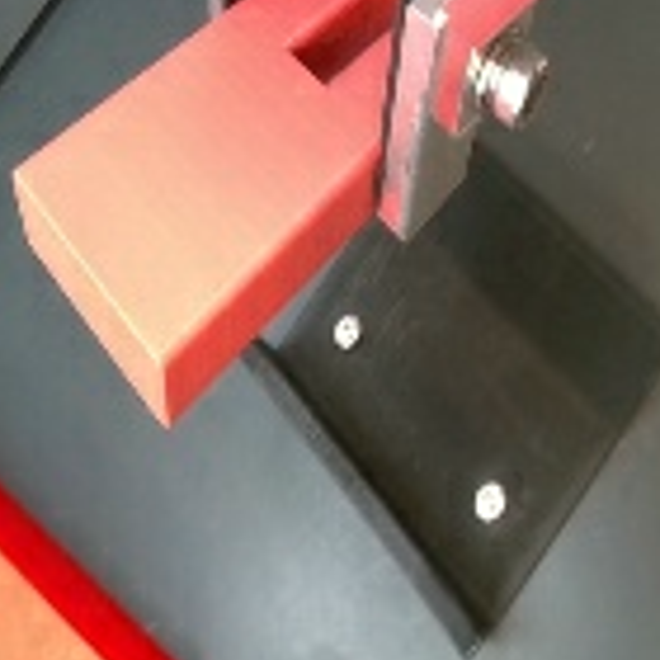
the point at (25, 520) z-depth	13.2 inches
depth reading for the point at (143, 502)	13.1 inches
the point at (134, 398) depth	13.5 inches
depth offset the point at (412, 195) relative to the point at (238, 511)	-7.3 inches
